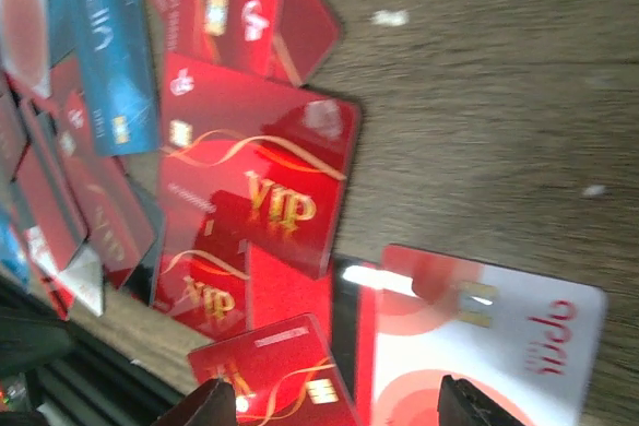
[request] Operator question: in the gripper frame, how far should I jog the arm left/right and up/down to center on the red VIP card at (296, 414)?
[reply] Left 15 mm and down 51 mm.
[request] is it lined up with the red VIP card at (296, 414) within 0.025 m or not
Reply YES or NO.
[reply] NO.
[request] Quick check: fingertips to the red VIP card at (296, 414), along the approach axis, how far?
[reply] 45 mm.
